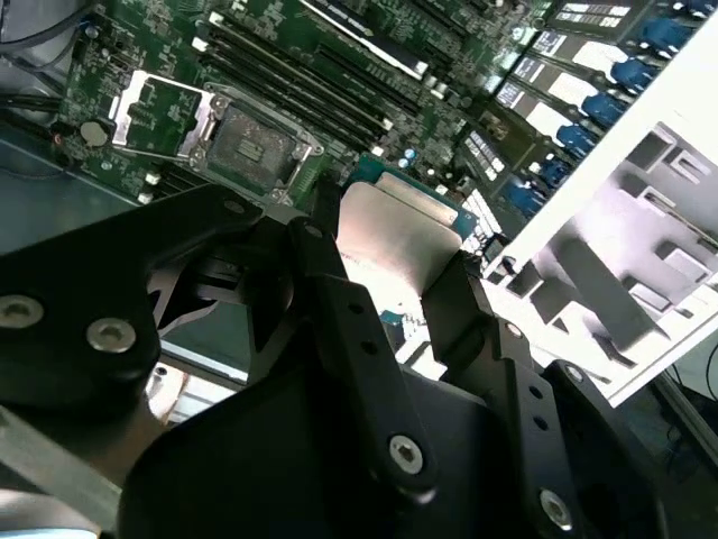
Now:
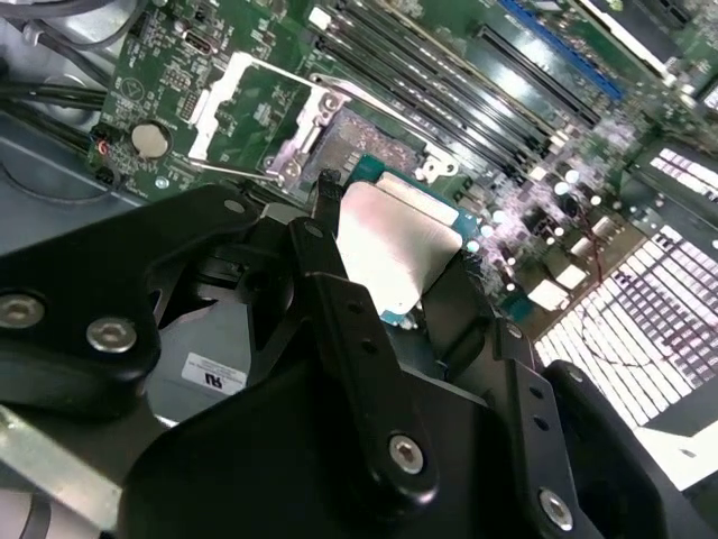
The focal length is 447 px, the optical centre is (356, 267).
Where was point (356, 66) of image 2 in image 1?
[235, 77]
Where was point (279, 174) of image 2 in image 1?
[190, 157]
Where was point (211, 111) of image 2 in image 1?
[124, 110]
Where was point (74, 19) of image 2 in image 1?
[36, 48]
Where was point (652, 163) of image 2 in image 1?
[465, 142]
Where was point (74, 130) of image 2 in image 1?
[40, 127]
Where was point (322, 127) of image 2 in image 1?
[217, 121]
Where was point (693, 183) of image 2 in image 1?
[478, 154]
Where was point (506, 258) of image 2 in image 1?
hidden
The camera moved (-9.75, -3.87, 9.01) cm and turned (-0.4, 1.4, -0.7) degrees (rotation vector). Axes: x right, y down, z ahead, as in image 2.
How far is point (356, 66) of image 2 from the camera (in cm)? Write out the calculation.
In image 1: (235, 77)
Lens distortion: small
With the camera's turn undone = (235, 77) rotated by (0.4, -1.4, 0.7) degrees = (225, 70)
Parallax in x = 225 − 356 = -131 px
Pixels from centre = 225 − 356 = -131 px
Depth = (focal length × move right − pixels from centre × move ahead) / parallax = (447 × (-9.75) − (-131) × 9.01) / (-131) = (-4358.25 − (-1180.31)) / (-131) = -3177.94 / (-131) = 24.3 cm
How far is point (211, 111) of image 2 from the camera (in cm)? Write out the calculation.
In image 1: (124, 110)
Lens distortion: small
With the camera's turn undone = (124, 110) rotated by (0.4, -1.4, 0.7) degrees = (111, 101)
Parallax in x = 111 − 211 = -100 px
Pixels from centre = 111 − 356 = -245 px
Depth = (focal length × move right − pixels from centre × move ahead) / parallax = (447 × (-9.75) − (-245) × 9.01) / (-100) = (-4358.25 − (-2207.45)) / (-100) = -2150.8 / (-100) = 21.5 cm
